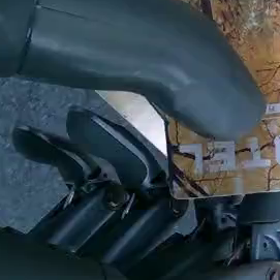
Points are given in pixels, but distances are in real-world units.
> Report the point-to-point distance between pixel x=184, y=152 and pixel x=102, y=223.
0.037m
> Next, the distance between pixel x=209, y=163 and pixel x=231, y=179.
0.007m
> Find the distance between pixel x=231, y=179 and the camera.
0.118m
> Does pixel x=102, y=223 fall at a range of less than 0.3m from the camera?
Yes
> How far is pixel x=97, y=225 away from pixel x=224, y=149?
0.048m
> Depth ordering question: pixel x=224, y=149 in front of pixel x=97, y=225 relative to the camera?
Yes
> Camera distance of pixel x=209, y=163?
0.120m
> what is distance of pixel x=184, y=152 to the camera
0.122m
